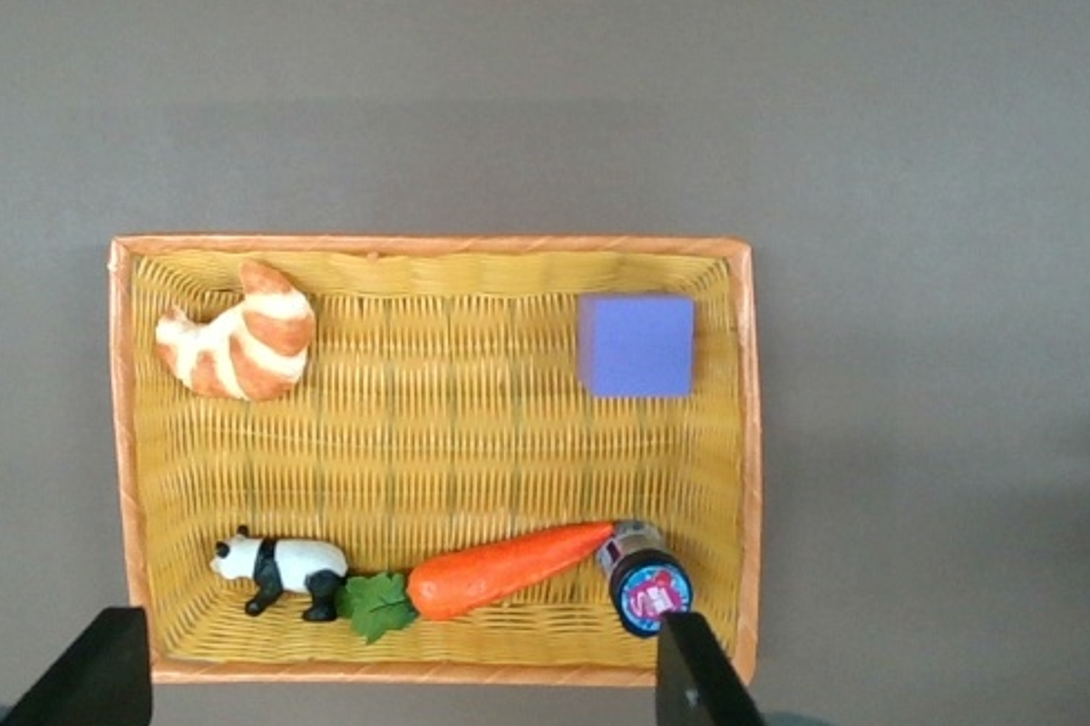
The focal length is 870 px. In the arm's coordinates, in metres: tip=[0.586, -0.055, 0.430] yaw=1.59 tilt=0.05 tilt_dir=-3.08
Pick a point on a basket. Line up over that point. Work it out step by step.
Basket: at (438, 428)
Spot straight below the gripper: (445, 404)
Offset right in the picture: about -0.005 m
Offset up in the picture: about -0.017 m
Picture right, in the arm's axes = (cos(yaw), sin(yaw)) = (cos(1.59), sin(1.59)) = (-0.019, 1.000)
Picture up, in the arm's axes = (-sin(yaw), cos(yaw)) = (-1.000, -0.019)
Move = offset right * picture right + offset up * picture up = -0.005 * (-0.019, 1.000) + (-0.017) * (-1.000, -0.019) = (0.017, -0.005) m
New position = tip + move = (0.586, -0.055) + (0.017, -0.005) = (0.603, -0.060) m
Length of the move = sqrt(0.017^2 + (-0.005)^2) = 0.018 m
Already lined up (within 0.02 m)? 0.018 < 0.02, so yes
